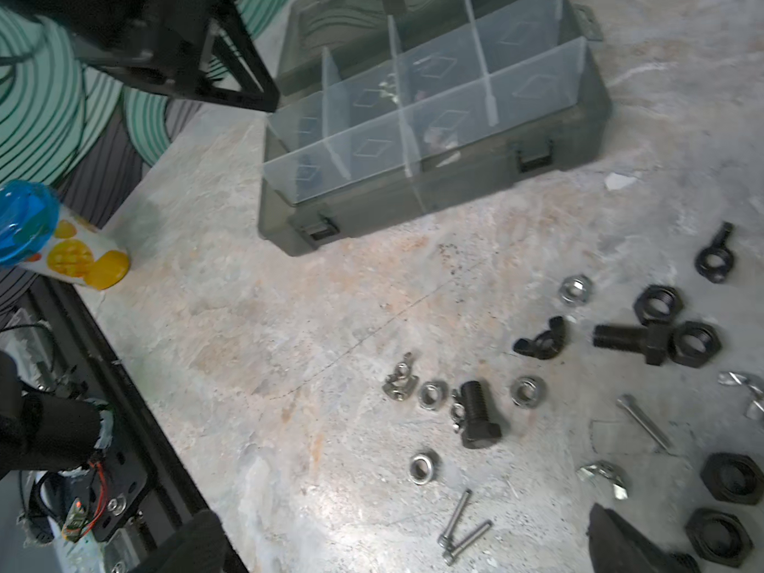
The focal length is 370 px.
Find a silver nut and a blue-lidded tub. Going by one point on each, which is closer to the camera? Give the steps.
Silver nut: at (425, 466), depth ≈ 26.8 cm
Blue-lidded tub: at (48, 240), depth ≈ 39.1 cm
Depths: 26.8 < 39.1
Closer: silver nut
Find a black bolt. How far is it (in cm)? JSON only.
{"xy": [478, 411], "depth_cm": 25.4}
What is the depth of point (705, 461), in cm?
21.5
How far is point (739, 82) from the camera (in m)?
0.28
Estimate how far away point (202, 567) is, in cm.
8.9
